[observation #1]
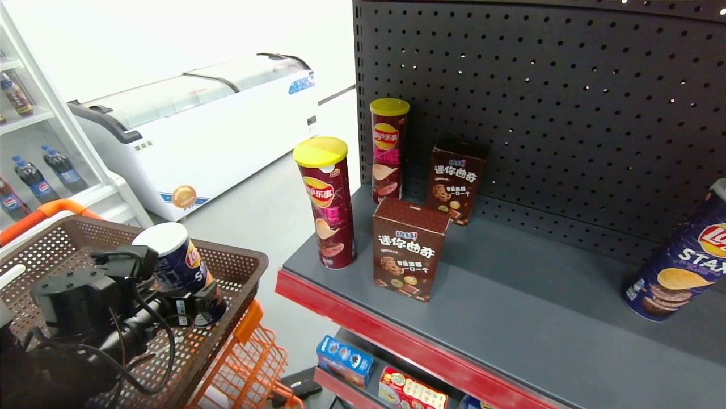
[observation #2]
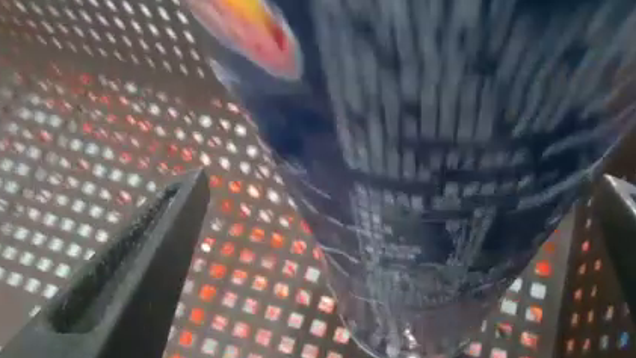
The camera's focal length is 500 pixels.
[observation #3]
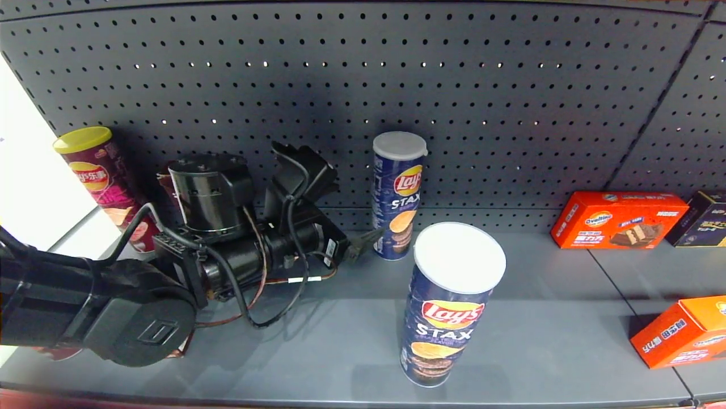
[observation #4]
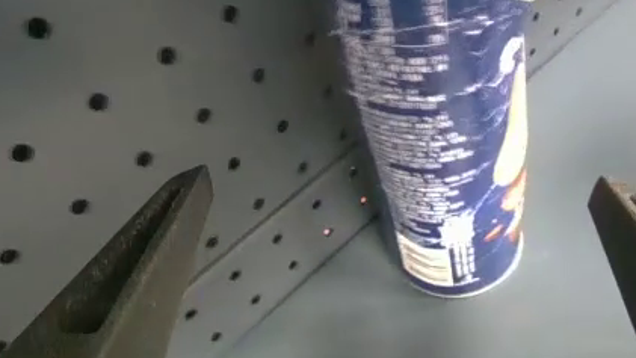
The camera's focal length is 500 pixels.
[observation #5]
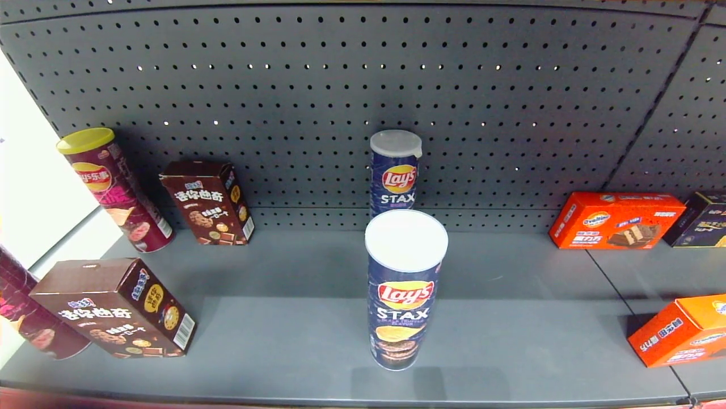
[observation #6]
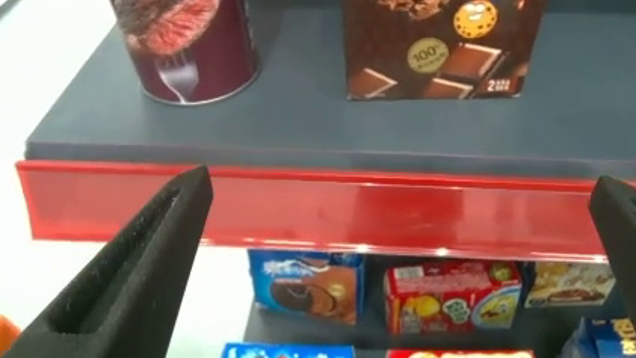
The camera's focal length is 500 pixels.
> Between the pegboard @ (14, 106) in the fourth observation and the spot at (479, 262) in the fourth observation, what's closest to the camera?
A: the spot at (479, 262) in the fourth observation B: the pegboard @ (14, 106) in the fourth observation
B
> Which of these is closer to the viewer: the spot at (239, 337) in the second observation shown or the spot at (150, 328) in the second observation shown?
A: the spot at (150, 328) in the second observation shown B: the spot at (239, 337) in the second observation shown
A
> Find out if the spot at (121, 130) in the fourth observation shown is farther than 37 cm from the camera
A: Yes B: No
B
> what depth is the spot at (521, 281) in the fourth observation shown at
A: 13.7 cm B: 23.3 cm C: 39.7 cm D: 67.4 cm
B
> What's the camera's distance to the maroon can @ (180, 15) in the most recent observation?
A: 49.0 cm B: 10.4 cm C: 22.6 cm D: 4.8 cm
C
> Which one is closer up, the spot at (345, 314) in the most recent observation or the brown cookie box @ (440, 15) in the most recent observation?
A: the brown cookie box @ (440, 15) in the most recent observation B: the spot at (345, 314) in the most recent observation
A
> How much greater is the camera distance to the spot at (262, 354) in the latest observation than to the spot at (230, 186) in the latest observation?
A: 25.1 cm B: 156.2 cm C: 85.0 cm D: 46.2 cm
A
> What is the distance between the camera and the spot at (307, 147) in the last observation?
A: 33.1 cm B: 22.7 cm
B
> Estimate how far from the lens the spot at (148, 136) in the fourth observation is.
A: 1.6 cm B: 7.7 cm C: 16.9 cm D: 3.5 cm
C
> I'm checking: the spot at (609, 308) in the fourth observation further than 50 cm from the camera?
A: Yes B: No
B
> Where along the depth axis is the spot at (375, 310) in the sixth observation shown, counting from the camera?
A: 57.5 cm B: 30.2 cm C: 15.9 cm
A
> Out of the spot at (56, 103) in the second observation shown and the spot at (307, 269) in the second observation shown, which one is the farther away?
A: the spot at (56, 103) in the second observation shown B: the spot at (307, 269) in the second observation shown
A
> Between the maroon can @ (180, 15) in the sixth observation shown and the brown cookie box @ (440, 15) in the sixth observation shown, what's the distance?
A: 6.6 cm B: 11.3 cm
B
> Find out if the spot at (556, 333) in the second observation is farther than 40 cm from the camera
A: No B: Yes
A
